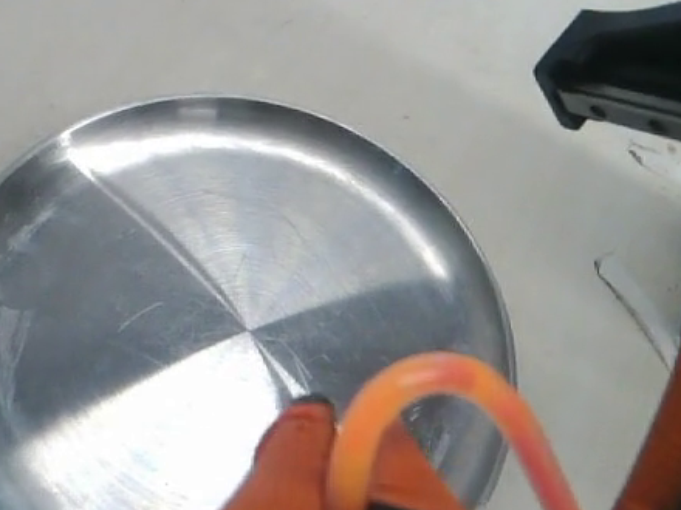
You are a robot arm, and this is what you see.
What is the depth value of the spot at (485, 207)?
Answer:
42.6 cm
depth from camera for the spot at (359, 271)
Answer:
38.1 cm
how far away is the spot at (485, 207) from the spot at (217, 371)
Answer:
17.9 cm
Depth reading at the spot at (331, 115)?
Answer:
42.7 cm
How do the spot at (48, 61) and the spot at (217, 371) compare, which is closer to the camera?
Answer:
The spot at (217, 371)
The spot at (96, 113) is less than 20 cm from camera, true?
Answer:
Nope
